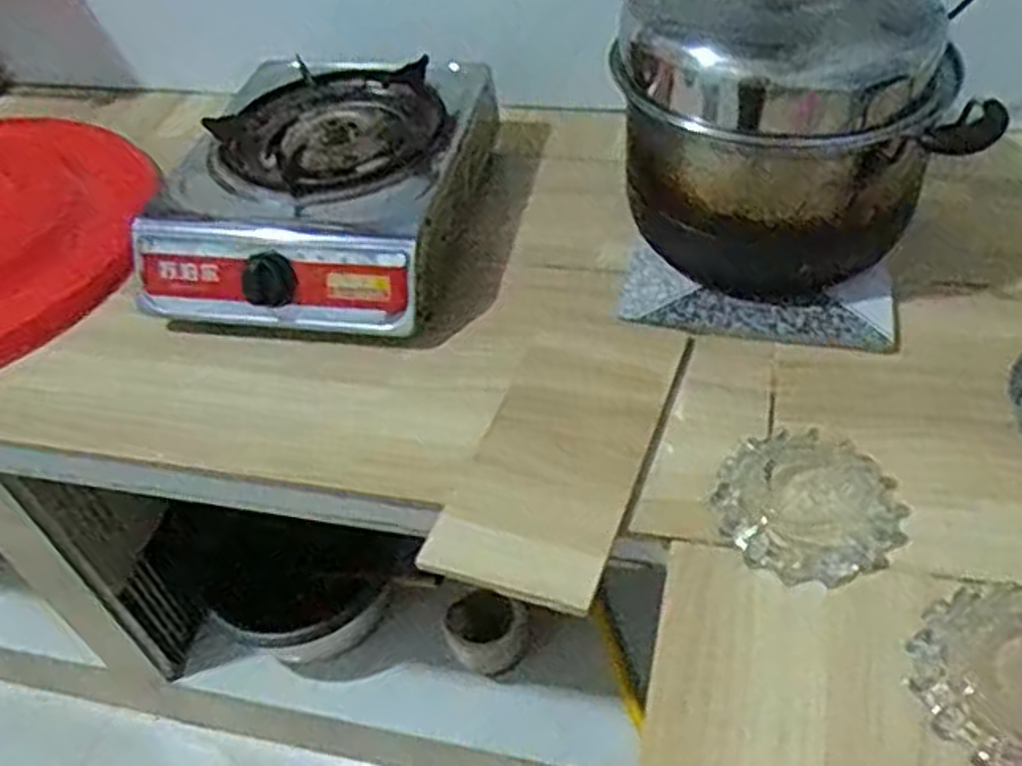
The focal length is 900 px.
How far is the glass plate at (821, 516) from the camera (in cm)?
66.4
